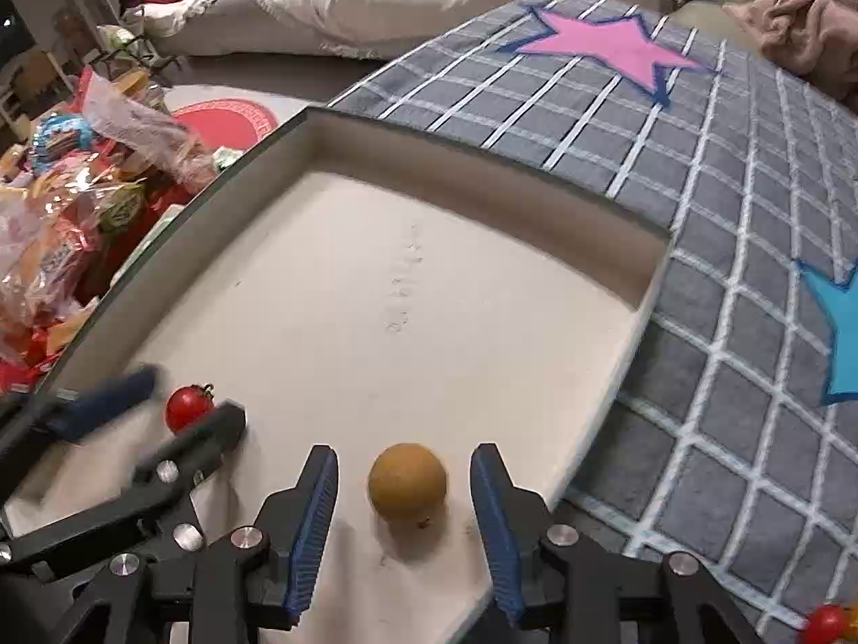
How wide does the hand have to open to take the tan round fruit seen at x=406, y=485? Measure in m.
0.024 m
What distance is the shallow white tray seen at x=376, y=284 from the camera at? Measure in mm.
182 mm
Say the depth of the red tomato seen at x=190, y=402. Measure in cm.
14.7 cm
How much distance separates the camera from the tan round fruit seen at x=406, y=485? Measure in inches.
4.7 in
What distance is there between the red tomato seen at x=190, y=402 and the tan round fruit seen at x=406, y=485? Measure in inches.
3.5 in
